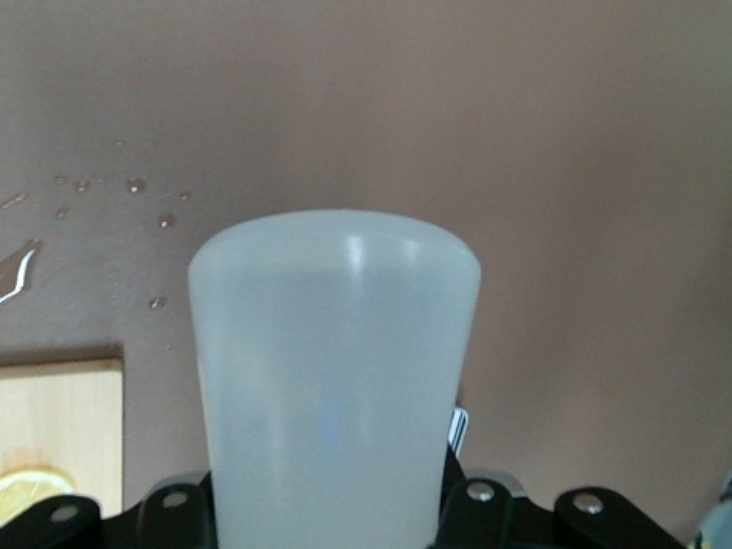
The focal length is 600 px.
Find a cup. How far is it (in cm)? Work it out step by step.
Pixel: (331, 314)
Edge pixels: (203, 400), (453, 400)
Span in the image = 453 - 203 = 250 px
True span: about 5.0 cm
Depth = focal length * true span / span in the image = 600 * 5.0 / 250 = 12.0 cm
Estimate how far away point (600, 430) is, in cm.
69.7
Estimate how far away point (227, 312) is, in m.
0.118
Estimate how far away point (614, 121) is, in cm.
49.7
